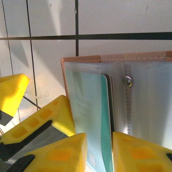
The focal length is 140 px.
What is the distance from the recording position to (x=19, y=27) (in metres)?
0.22

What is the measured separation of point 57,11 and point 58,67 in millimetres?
56

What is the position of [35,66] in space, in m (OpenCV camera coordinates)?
(-0.069, -0.027, 0.201)

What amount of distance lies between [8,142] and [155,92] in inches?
4.12

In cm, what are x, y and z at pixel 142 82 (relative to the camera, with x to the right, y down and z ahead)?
(3.3, -0.2, 8.1)

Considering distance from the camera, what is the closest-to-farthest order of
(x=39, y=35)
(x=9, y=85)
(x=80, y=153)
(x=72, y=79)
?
(x=80, y=153) → (x=72, y=79) → (x=39, y=35) → (x=9, y=85)

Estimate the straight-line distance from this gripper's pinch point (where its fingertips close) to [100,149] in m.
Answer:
0.02

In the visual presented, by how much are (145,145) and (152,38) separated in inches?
2.29

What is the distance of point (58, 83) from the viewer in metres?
0.16

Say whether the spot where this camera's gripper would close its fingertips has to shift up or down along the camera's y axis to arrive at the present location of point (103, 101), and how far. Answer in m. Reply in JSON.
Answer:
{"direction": "up", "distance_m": 0.025}

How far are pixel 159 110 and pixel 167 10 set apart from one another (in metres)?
0.05

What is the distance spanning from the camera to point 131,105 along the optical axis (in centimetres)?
9.0

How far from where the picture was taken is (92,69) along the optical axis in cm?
9.9

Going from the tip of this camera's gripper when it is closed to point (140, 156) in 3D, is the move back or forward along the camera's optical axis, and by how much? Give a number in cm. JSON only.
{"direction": "back", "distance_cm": 3.2}

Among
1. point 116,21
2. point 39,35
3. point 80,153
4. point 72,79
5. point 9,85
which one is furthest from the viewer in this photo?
point 9,85

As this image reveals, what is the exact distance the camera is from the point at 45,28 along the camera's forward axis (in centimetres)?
16.3

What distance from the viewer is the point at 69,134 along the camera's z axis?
12.1 cm

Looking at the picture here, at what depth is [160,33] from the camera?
0.243 ft

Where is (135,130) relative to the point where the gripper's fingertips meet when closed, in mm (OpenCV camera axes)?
(25, -5, 1)

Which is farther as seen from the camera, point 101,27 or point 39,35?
point 39,35

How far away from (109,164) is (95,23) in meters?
0.11

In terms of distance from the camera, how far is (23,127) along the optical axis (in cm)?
11.4

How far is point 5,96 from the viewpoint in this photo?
19.9 centimetres

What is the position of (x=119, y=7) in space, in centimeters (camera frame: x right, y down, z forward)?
(2.1, -5.0, 9.0)

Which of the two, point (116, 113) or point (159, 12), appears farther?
point (116, 113)

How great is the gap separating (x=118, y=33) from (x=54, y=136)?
90mm
